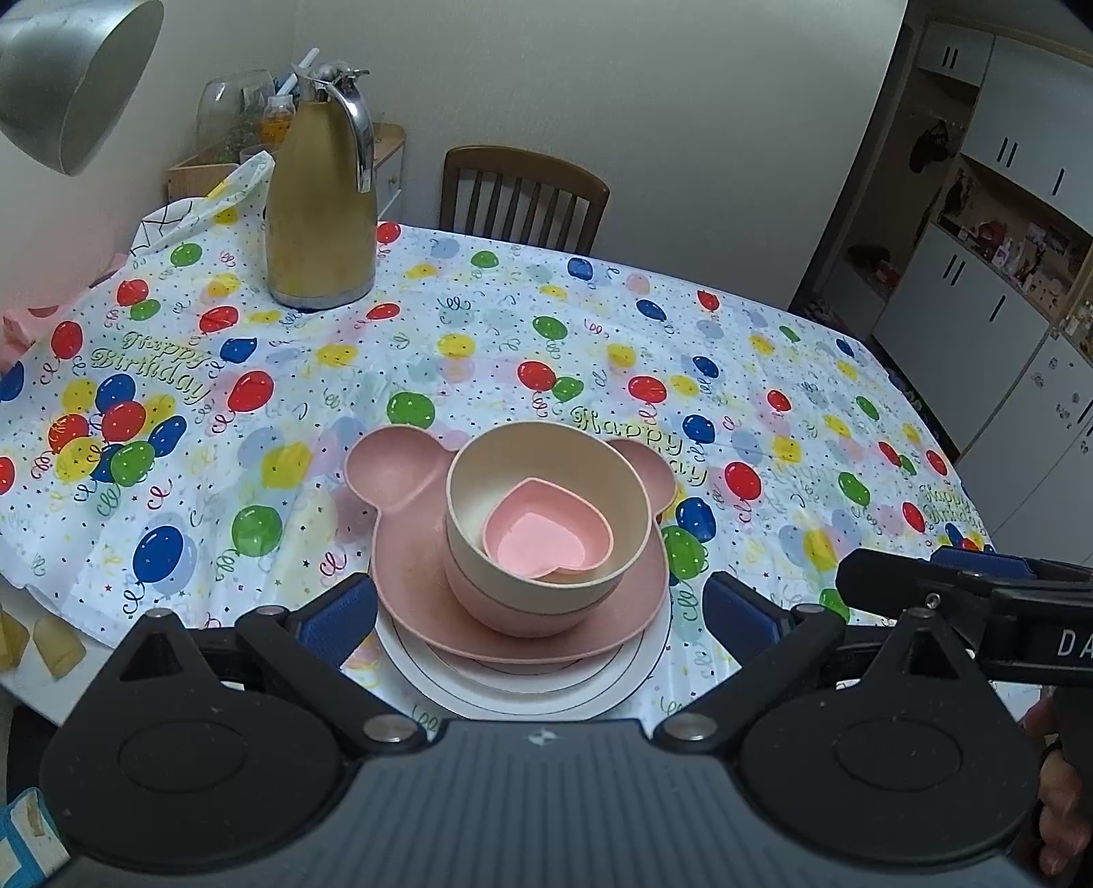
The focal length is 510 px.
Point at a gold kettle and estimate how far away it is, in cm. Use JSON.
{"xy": [320, 205], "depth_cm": 46.9}
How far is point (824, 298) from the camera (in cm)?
295.5
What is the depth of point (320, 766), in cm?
4.8
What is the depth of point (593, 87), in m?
1.08
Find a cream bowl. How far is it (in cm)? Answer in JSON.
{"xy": [567, 458], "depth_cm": 31.7}
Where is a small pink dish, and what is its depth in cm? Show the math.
Location: (544, 529)
Endpoints: (494, 508), (603, 563)
Apparent size = sqrt((603 - 494)**2 + (563 - 508)**2) = 122 px
Physical size ~ 7.2 cm
Depth = focal length * physical size / apparent size = 510 * 7.2 / 122 = 30.1 cm
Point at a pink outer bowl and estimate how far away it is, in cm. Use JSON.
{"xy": [495, 615], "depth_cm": 27.6}
